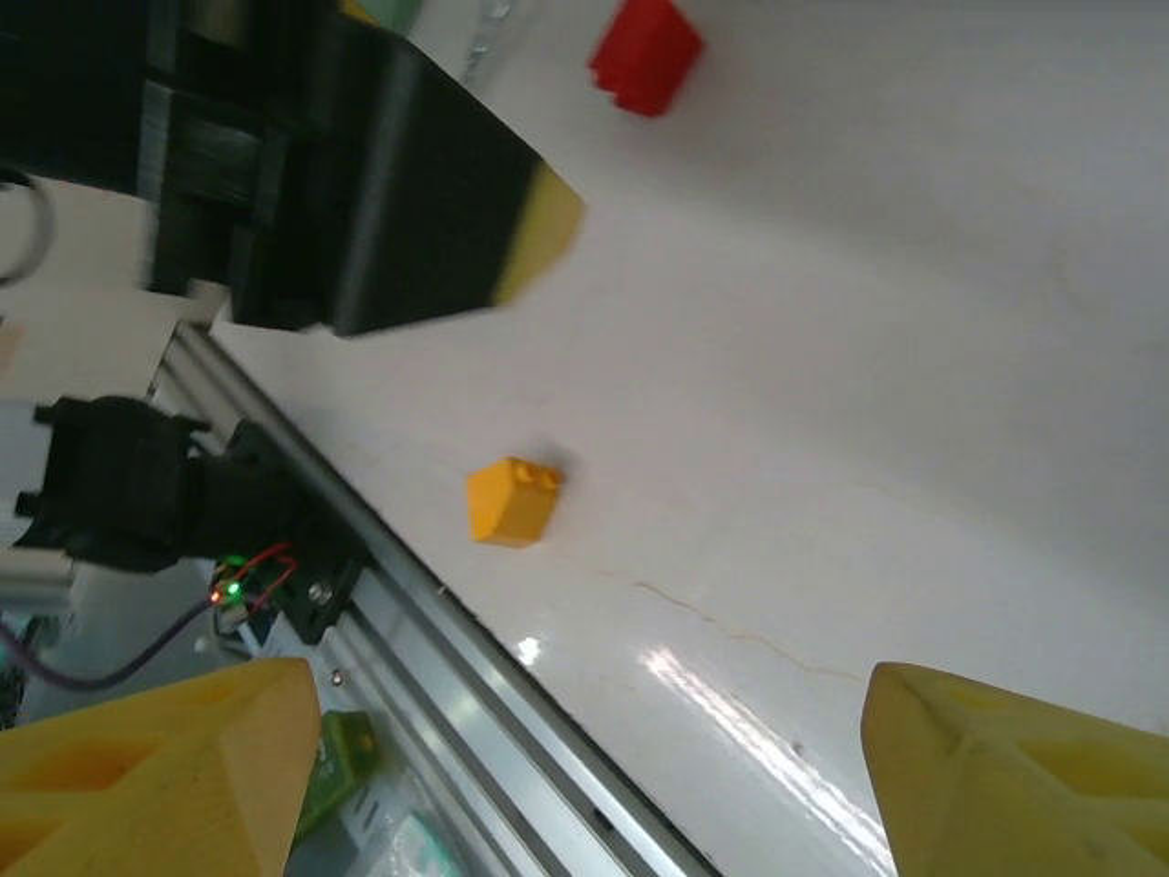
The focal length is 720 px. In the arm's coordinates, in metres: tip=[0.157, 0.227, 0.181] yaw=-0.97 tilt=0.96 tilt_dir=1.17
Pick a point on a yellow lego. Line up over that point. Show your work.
Yellow lego: pixel (512, 499)
Spot straight below the gripper: (924, 673)
Error right in the picture ≈ -0.154 m
Error up in the picture ≈ 0.071 m
Picture right, in the arm's axes = (cos(yaw), sin(yaw)) = (cos(-0.97), sin(-0.97)) = (0.565, -0.825)
Picture up, in the arm's axes = (-sin(yaw), cos(yaw)) = (0.825, 0.565)
Move = error right · picture right + error up · picture up = -0.154 · (0.565, -0.825) + 0.071 · (0.825, 0.565) = (-0.028, 0.167) m
Target = tip + move = (0.157, 0.227) + (-0.028, 0.167) = (0.129, 0.394) m
Length of the move = √((-0.028)² + 0.167²) = 0.169 m
Lined up to begin with (within 0.02 m)? 0.169 ≥ 0.02, so no
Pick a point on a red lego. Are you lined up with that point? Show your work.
Red lego: pixel (645, 52)
Spot straight below the gripper: (924, 673)
Error right in the picture ≈ -0.077 m
Error up in the picture ≈ 0.268 m
Picture right, in the arm's axes = (cos(yaw), sin(yaw)) = (cos(-0.97), sin(-0.97)) = (0.565, -0.825)
Picture up, in the arm's axes = (-sin(yaw), cos(yaw)) = (0.825, 0.565)
Move = error right · picture right + error up · picture up = -0.077 · (0.565, -0.825) + 0.268 · (0.825, 0.565) = (0.178, 0.215) m
Target = tip + move = (0.157, 0.227) + (0.178, 0.215) = (0.335, 0.442) m
Length of the move = √(0.178² + 0.215²) = 0.279 m
Lined up (within 0.02 m)? 0.279 ≥ 0.02, so no
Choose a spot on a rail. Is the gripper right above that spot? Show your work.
Rail: pixel (421, 631)
Spot straight below the gripper: (924, 673)
Error right in the picture ≈ -0.248 m
Error up in the picture ≈ 0.017 m
Picture right, in the arm's axes = (cos(yaw), sin(yaw)) = (cos(-0.97), sin(-0.97)) = (0.565, -0.825)
Picture up, in the arm's axes = (-sin(yaw), cos(yaw)) = (0.825, 0.565)
Move = error right · picture right + error up · picture up = -0.248 · (0.565, -0.825) + 0.017 · (0.825, 0.565) = (-0.126, 0.214) m
Target = tip + move = (0.157, 0.227) + (-0.126, 0.214) = (0.031, 0.441) m
Length of the move = √((-0.126)² + 0.214²) = 0.248 m
Lined up (within 0.02 m)? 0.248 ≥ 0.02, so no
